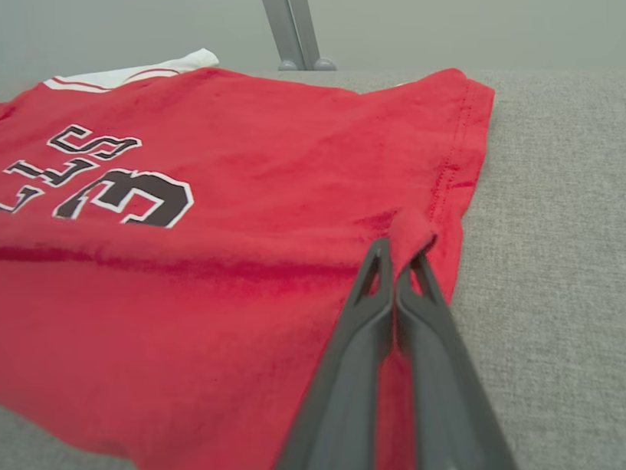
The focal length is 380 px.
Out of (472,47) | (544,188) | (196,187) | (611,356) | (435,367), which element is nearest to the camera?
(435,367)

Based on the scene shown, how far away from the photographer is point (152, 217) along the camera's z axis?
0.674ft

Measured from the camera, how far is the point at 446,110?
209 mm

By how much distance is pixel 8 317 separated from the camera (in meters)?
0.186

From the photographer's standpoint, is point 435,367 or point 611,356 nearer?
point 435,367

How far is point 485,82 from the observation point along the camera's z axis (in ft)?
0.861

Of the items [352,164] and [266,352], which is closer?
[266,352]

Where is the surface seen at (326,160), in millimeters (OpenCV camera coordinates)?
(8, -40, 208)

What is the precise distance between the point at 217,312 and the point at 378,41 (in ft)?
1.894

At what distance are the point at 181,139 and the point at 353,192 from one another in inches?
5.14

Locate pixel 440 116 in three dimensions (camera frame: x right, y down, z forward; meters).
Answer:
(0.073, -0.068, 0.207)

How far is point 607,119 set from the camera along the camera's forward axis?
20.1cm

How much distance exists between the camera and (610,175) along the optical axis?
0.168m

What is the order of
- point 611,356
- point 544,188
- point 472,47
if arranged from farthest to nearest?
point 472,47, point 544,188, point 611,356

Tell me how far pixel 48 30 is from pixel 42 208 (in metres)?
0.759

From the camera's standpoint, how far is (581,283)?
0.135 meters

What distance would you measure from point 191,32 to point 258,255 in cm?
67.3

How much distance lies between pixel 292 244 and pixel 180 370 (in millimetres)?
61

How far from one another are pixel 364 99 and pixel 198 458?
0.677 feet

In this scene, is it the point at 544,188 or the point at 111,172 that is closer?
the point at 544,188

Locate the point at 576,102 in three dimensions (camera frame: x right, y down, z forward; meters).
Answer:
(0.174, -0.088, 0.222)

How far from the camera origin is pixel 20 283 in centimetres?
19.8

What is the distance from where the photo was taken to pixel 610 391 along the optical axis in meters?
0.109
